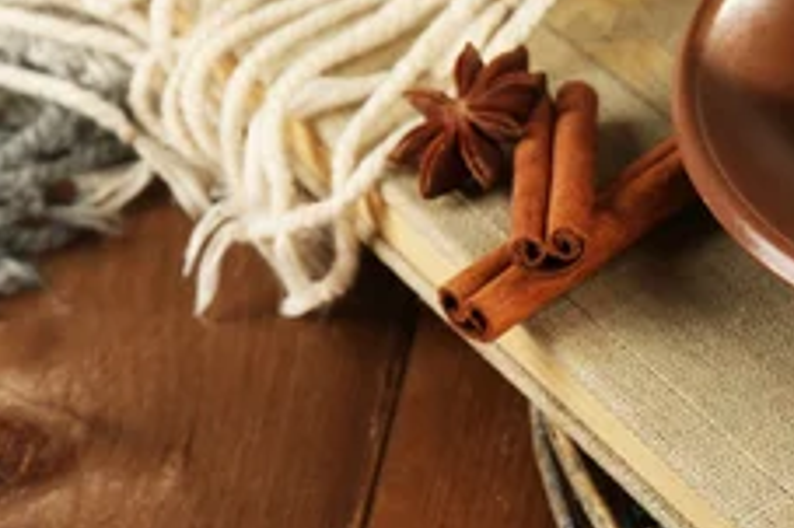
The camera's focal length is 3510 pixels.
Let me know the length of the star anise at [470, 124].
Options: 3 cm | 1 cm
3 cm

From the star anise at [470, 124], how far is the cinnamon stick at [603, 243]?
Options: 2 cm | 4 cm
4 cm

